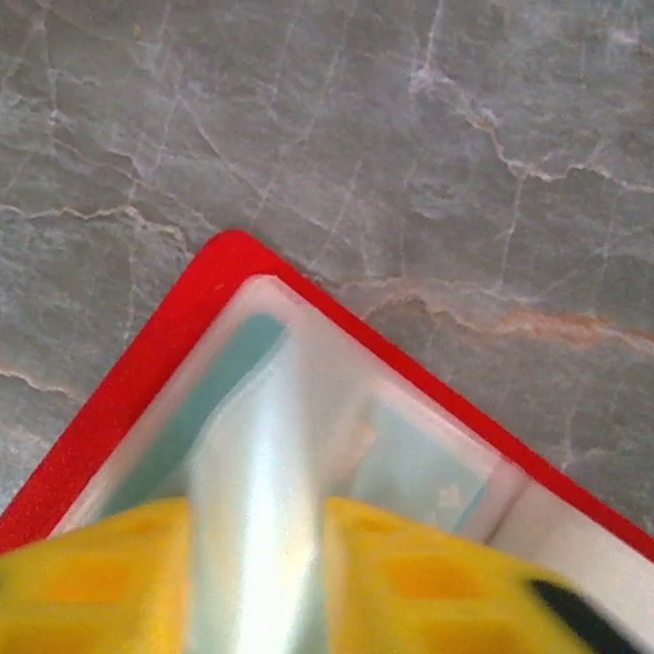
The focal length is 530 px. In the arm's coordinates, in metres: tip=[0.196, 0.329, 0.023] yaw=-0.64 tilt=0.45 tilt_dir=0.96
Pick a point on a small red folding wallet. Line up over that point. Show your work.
Small red folding wallet: pixel (142, 364)
Where the gripper would land: (258, 522)
Gap right in the image ≈ -0.022 m
Gap up in the image ≈ 0.027 m
Image right, in the arm's axes = (cos(yaw), sin(yaw)) = (cos(-0.64), sin(-0.64)) = (0.802, -0.597)
Image up, in the arm's axes = (-sin(yaw), cos(yaw)) = (0.597, 0.802)
Move = gap right × image right + gap up × image up = -0.022 × (0.802, -0.597) + 0.027 × (0.597, 0.802) = (-0.002, 0.035) m
Goal = tip + move = (0.196, 0.329) + (-0.002, 0.035) = (0.194, 0.364) m
Distance to move = √((-0.002)² + 0.035²) = 0.035 m
Lined up to begin with (within 0.02 m)? 0.035 ≥ 0.02, so no
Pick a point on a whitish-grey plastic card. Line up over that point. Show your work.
Whitish-grey plastic card: pixel (259, 436)
Where the gripper would land: (258, 522)
Gap right in the image ≈ -0.001 m
Gap up in the image ≈ 0.016 m
Image right, in the arm's axes = (cos(yaw), sin(yaw)) = (cos(-0.64), sin(-0.64)) = (0.802, -0.597)
Image up, in the arm's axes = (-sin(yaw), cos(yaw)) = (0.597, 0.802)
Move = gap right × image right + gap up × image up = -0.001 × (0.802, -0.597) + 0.016 × (0.597, 0.802) = (0.009, 0.013) m
Goal = tip + move = (0.196, 0.329) + (0.009, 0.013) = (0.205, 0.342) m
Distance to move = √(0.009² + 0.013²) = 0.016 m
Lined up to begin with (within 0.02 m)? 0.016 < 0.02, so yes
